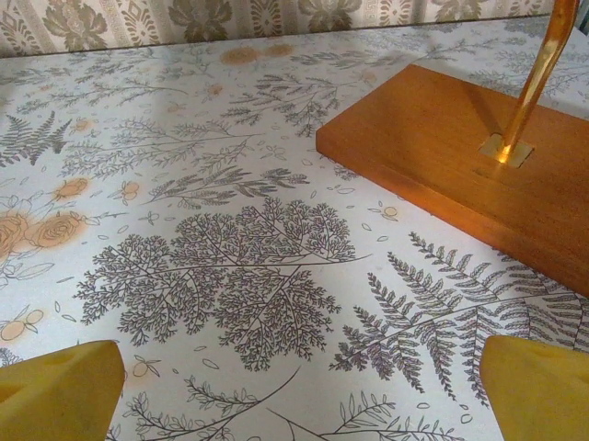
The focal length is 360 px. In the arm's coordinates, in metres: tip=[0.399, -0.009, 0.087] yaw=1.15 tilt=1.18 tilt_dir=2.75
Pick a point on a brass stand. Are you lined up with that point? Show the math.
Brass stand: at (538, 74)
Going straight down, the gripper lands at: (313, 425)
Offset right in the picture ≈ 0.124 m
Offset up in the picture ≈ 0.139 m
Picture right, in the arm's axes = (cos(yaw), sin(yaw)) = (cos(1.15), sin(1.15)) = (0.408, 0.913)
Picture up, in the arm's axes = (-sin(yaw), cos(yaw)) = (-0.913, 0.408)
Move = offset right × picture right + offset up × picture up = 0.124 × (0.408, 0.913) + 0.139 × (-0.913, 0.408) = (-0.076, 0.170) m
Goal = tip + move = (0.399, -0.009) + (-0.076, 0.170) = (0.323, 0.161) m
Length of the move = √((-0.076)² + 0.170²) = 0.186 m
Lined up (within 0.02 m)? 0.186 ≥ 0.02, so no
